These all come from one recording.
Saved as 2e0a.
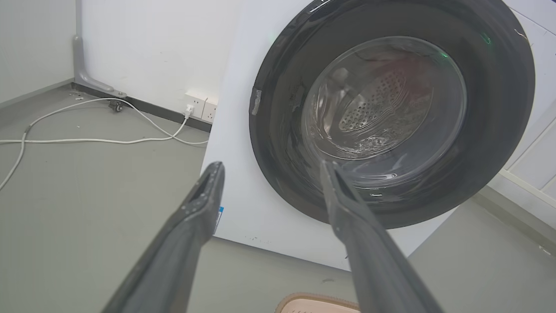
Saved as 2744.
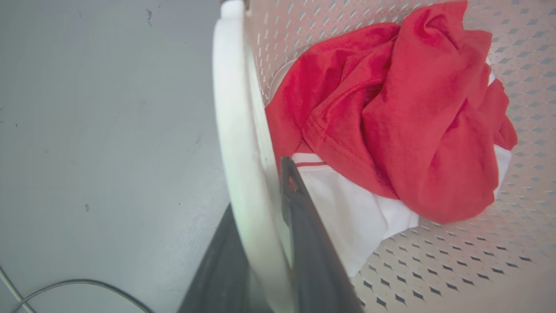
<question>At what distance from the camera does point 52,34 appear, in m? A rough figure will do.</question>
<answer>About 0.40 meters.</answer>
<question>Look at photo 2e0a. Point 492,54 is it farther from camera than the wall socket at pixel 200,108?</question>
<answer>No.</answer>
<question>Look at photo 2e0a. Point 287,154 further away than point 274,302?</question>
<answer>No.</answer>
